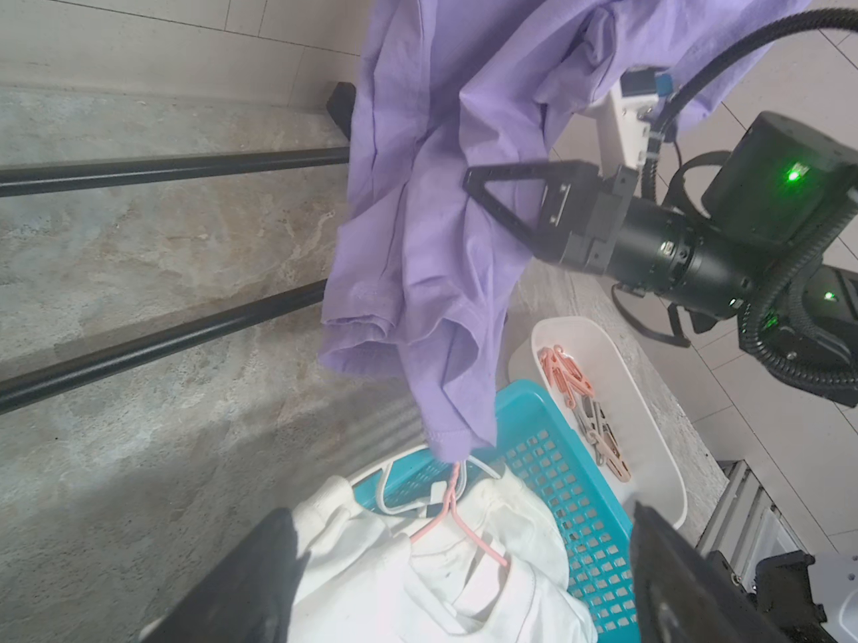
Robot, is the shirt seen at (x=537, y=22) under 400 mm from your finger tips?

Yes

